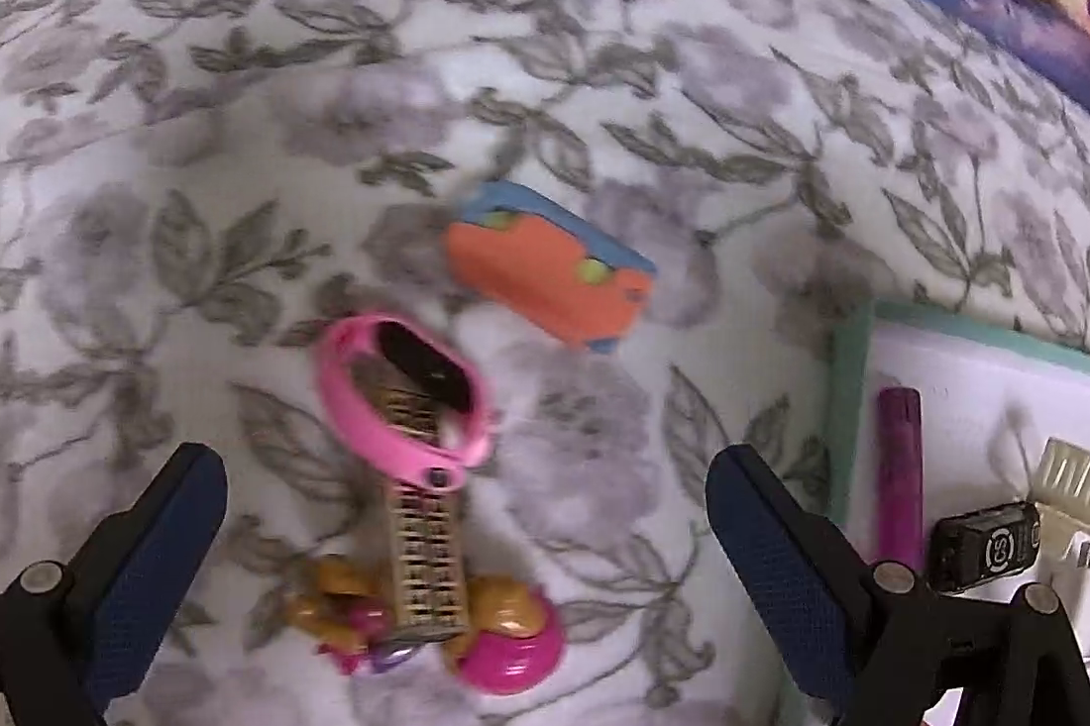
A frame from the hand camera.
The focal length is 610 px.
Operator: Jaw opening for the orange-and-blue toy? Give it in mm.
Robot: 40
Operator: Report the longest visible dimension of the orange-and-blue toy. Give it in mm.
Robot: 71
